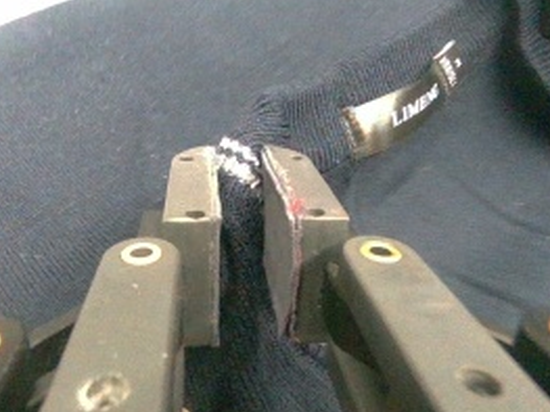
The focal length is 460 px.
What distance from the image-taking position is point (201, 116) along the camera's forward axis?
172 millimetres

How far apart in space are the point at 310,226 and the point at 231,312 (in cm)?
4.4

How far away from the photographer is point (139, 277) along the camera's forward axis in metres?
0.07

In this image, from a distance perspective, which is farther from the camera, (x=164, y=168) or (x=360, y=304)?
(x=164, y=168)

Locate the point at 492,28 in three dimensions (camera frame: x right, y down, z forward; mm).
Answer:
(89, -74, 203)

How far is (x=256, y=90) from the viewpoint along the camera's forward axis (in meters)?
0.19

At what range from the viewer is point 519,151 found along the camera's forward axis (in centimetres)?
20.7

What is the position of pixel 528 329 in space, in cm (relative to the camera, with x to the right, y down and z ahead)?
(3.6, 1.8, 7.0)

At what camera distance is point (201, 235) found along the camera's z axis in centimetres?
9.0

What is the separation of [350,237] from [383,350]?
3.1 centimetres

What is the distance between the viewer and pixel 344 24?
0.22m

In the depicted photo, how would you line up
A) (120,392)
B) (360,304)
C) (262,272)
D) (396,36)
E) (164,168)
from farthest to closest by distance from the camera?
1. (396,36)
2. (164,168)
3. (262,272)
4. (360,304)
5. (120,392)

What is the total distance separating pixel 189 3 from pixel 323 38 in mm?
62

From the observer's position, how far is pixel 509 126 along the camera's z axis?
0.21 meters

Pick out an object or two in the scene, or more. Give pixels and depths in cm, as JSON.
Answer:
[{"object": "striped collar", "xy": [239, 162], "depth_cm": 13.6}, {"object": "black neck label", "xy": [398, 111], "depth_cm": 17.4}]

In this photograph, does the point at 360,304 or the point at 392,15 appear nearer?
the point at 360,304

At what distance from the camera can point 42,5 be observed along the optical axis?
193 millimetres

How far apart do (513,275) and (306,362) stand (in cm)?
8.3
